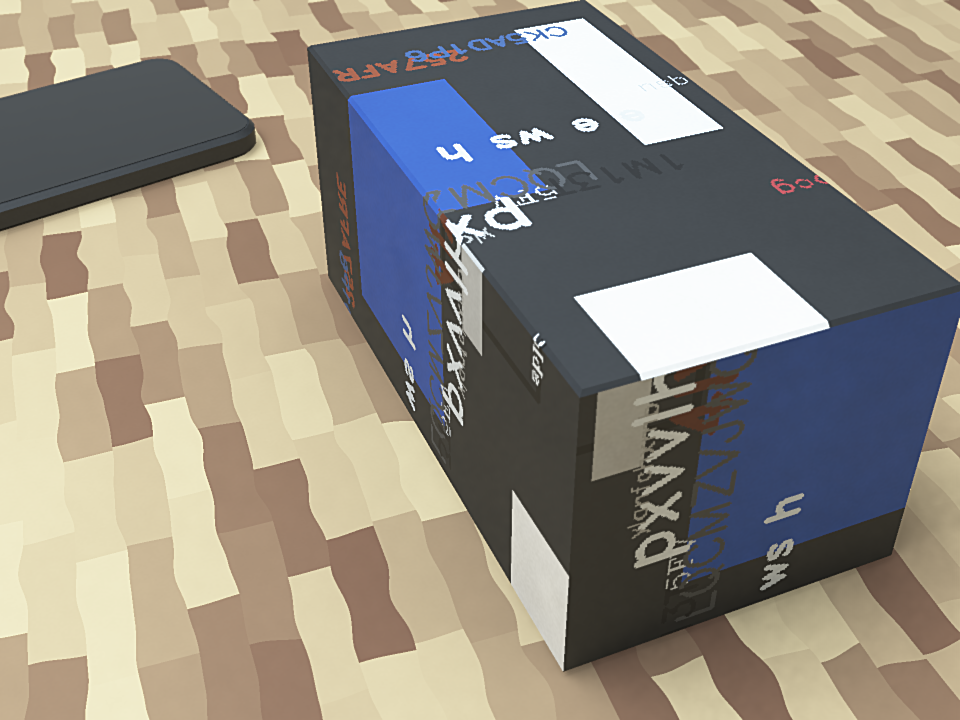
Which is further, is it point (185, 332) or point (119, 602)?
point (185, 332)

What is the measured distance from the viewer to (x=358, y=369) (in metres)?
0.29

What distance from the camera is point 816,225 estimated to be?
0.22m

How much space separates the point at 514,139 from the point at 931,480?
115 millimetres

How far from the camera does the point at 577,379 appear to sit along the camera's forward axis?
184 mm

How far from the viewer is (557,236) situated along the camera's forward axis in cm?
21.7

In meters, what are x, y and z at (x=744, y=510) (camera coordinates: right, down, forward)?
(0.046, 0.026, 0.215)

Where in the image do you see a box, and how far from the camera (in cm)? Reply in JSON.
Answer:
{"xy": [623, 320], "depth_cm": 19.6}

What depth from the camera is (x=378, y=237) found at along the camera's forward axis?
26.6 centimetres

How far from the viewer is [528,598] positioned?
229 millimetres

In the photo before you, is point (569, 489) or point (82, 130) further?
point (82, 130)

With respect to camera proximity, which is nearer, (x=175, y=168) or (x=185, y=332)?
(x=185, y=332)

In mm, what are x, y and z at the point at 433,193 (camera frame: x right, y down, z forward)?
(-9, -31, 229)

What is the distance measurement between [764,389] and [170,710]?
117 millimetres

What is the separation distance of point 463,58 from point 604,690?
0.467ft

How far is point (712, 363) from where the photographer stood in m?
0.19

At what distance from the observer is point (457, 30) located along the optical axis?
290 millimetres

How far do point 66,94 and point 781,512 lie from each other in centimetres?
28.0
